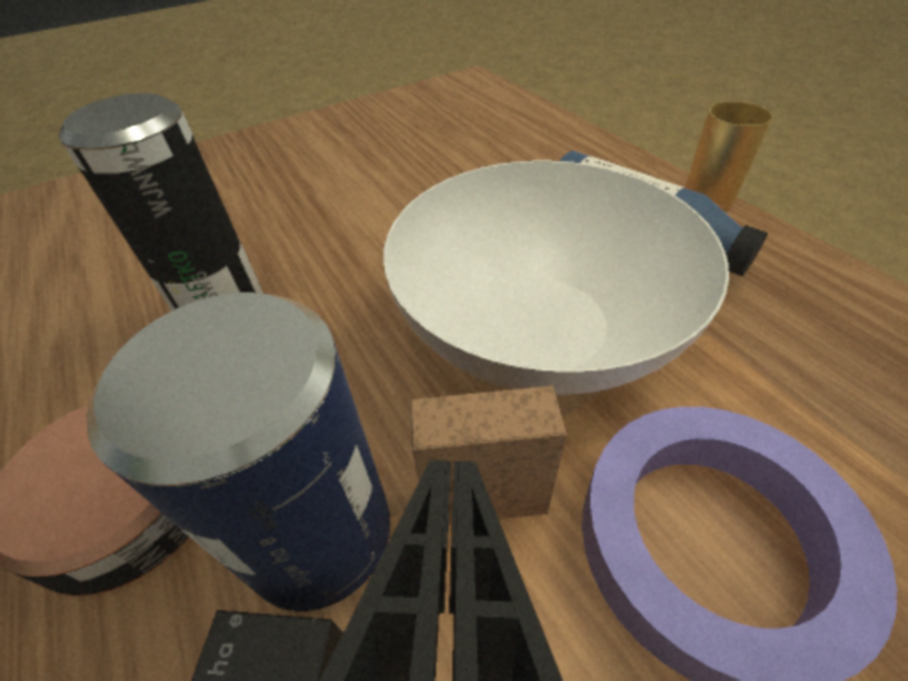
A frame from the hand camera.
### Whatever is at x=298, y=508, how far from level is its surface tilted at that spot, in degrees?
90 deg.

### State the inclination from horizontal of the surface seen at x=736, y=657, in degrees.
0 deg.

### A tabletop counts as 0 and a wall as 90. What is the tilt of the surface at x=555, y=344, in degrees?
0 deg.

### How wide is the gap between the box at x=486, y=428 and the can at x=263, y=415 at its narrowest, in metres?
0.016 metres.

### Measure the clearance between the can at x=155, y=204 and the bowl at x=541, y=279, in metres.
0.090 metres.

